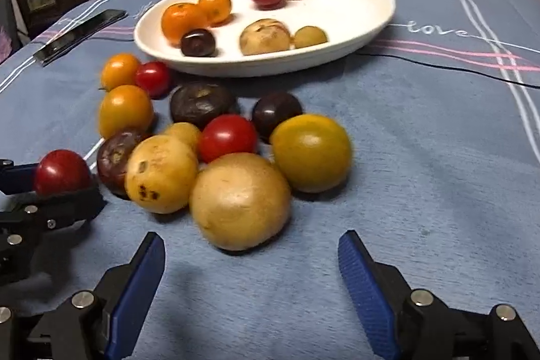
Counting pixel columns from the left edge, does the red fruit at (228, 133) sit in a lower-numbered column than the yellow fruit at (313, 152)?

Yes.

If a horizontal line swept down the image from its top edge, which would it touch first, the red fruit at (228, 133) or the tan fruit at (242, 197)?

The red fruit.

Which way could the red fruit at (228, 133) slide in the image and risk hitting the yellow fruit at (313, 152), right or left?

Right.

